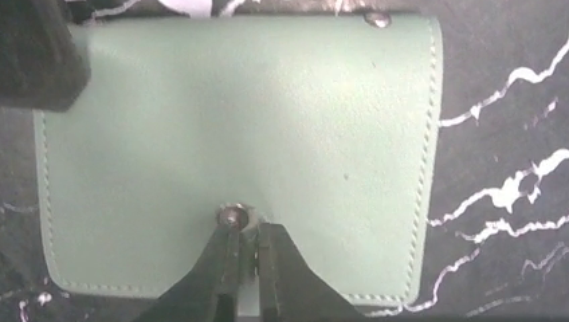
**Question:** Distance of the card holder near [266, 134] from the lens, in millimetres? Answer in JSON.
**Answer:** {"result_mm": 152}

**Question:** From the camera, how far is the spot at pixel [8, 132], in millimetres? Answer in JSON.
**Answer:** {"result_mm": 161}

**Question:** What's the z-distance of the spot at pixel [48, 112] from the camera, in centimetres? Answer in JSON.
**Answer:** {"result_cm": 15.1}

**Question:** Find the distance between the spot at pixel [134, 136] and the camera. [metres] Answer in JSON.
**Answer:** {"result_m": 0.153}

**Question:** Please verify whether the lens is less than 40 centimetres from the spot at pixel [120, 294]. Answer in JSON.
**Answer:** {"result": true}

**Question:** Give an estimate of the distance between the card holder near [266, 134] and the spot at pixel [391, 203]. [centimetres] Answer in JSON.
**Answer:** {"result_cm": 3.8}

